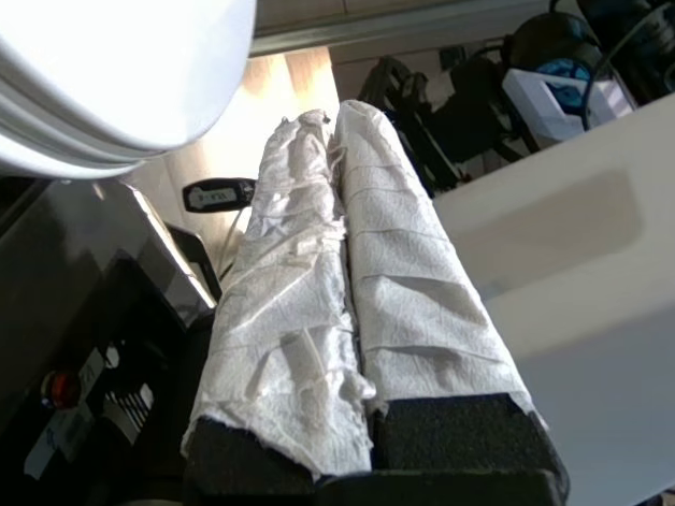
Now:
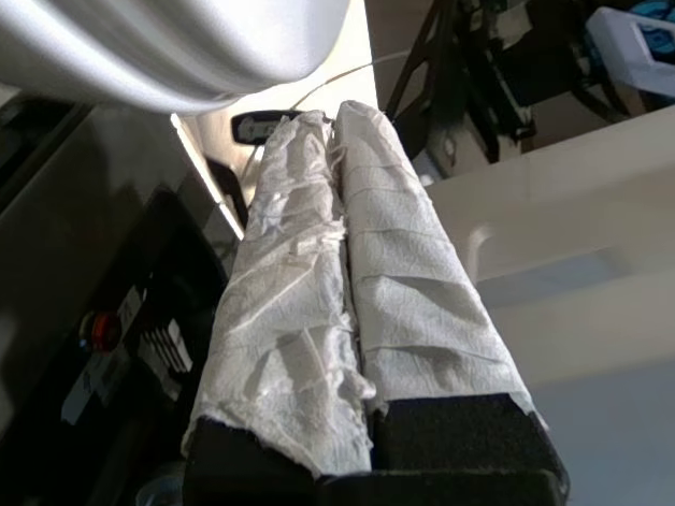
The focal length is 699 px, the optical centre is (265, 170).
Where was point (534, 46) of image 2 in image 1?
[458, 108]
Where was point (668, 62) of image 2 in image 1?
[576, 115]
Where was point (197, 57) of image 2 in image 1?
[77, 133]
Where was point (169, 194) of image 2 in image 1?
[128, 261]
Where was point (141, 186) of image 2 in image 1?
[99, 254]
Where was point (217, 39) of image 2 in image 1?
[88, 119]
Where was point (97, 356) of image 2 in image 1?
[59, 413]
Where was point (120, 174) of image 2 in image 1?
[78, 243]
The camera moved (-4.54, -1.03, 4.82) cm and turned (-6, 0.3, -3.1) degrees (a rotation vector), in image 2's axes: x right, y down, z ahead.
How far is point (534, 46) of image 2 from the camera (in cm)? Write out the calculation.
Same point in image 1: (458, 108)
Lens distortion: small
Without the rotation = (458, 108) rotated by (6, -0.3, 3.1) degrees = (462, 44)
Parallax in x = 462 − 534 = -72 px
Pixels from centre = 462 − 265 = 197 px
Depth = (focal length × move right − pixels from centre × move ahead) / parallax = (699 × (-4.54) − 197 × 4.82) / (-72) = (-3173.46 − 949.54) / (-72) = -4123 / (-72) = 57.3 cm
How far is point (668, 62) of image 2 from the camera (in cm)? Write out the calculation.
Same point in image 1: (576, 115)
Lens distortion: small
Without the rotation = (576, 115) rotated by (6, -0.3, 3.1) degrees = (580, 58)
Parallax in x = 580 − 668 = -88 px
Pixels from centre = 580 − 265 = 315 px
Depth = (focal length × move right − pixels from centre × move ahead) / parallax = (699 × (-4.54) − 315 × 4.82) / (-88) = (-3173.46 − 1518.3) / (-88) = -4691.76 / (-88) = 53.3 cm
